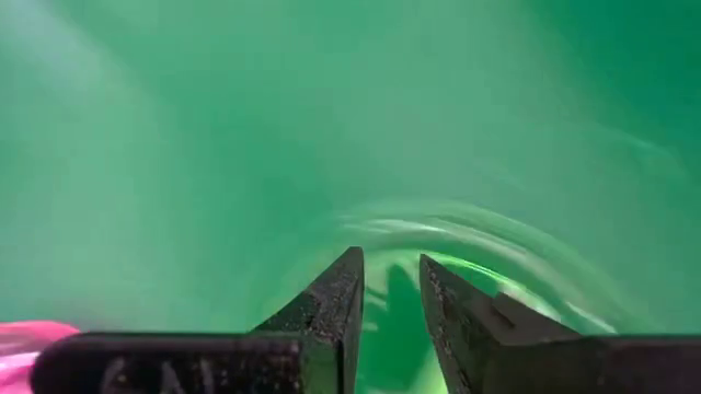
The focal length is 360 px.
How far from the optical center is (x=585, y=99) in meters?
0.122

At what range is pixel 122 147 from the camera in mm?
182

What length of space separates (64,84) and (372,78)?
0.192 m

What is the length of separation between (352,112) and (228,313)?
0.312 feet

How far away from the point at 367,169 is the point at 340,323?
0.273ft

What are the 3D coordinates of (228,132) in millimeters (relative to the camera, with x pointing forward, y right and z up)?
(163, -57, 30)

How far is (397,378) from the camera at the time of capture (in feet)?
0.378

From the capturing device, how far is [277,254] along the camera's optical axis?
14.0 centimetres

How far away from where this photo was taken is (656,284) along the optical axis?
10.2 centimetres

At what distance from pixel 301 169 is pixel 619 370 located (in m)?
0.125

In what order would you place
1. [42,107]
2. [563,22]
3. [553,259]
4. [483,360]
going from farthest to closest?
[42,107], [563,22], [553,259], [483,360]

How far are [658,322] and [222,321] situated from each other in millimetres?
144

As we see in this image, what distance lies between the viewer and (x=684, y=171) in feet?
0.352

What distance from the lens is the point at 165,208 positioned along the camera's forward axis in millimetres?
162

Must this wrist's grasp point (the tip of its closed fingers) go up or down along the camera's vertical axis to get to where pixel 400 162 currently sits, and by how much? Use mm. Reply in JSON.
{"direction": "up", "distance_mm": 32}

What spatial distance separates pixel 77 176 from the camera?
0.610 ft

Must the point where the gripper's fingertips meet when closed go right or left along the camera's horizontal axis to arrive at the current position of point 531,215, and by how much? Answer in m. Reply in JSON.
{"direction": "right", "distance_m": 0.049}

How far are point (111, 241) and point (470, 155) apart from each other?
0.544 feet

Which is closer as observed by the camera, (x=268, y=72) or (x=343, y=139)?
(x=343, y=139)

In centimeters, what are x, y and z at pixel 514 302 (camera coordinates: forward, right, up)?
(6.9, 3.2, -2.1)

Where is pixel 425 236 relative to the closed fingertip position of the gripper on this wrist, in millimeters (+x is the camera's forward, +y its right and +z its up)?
(16, 15, 5)

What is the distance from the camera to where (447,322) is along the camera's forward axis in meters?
0.079

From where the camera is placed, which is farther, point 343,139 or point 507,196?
point 343,139

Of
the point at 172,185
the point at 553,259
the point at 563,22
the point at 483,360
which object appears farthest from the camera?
the point at 172,185

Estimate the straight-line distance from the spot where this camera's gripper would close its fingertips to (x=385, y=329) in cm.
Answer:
2.9

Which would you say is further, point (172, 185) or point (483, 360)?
point (172, 185)

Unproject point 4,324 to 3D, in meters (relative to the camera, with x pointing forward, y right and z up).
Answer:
(0.170, -0.168, -0.061)
